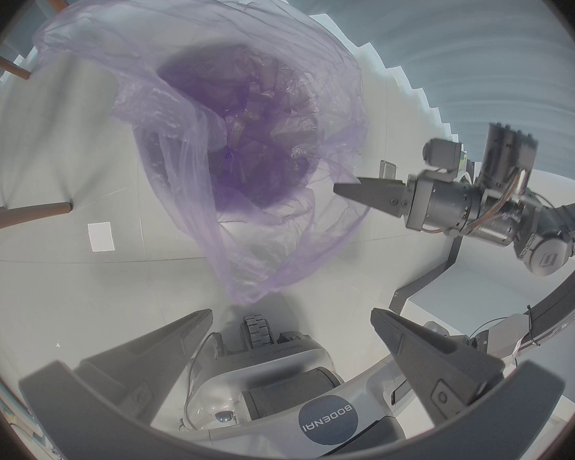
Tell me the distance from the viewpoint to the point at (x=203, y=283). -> 43.7 centimeters.
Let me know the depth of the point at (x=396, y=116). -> 56.2 centimeters.
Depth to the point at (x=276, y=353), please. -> 37.6 centimeters.
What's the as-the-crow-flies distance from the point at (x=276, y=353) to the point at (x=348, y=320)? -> 56.8 centimeters.
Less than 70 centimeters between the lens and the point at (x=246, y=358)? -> Yes.
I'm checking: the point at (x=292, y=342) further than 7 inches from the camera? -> Yes.
